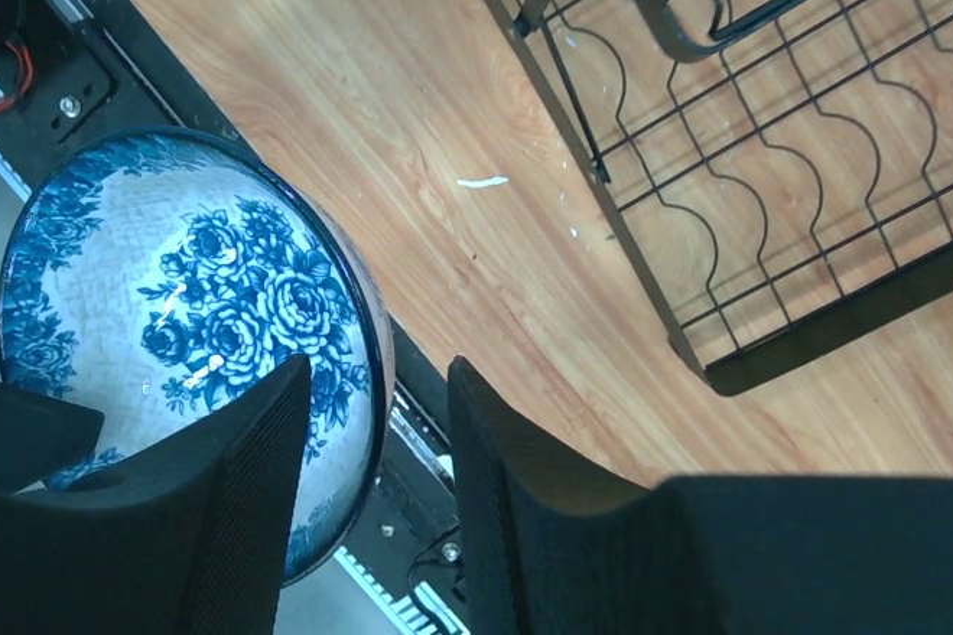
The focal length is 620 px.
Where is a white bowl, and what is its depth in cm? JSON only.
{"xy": [184, 277], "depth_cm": 19.2}
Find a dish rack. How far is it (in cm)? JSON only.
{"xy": [774, 80], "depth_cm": 39.5}
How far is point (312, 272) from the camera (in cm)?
17.7
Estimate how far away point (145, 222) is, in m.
0.178
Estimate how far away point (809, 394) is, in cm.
43.4
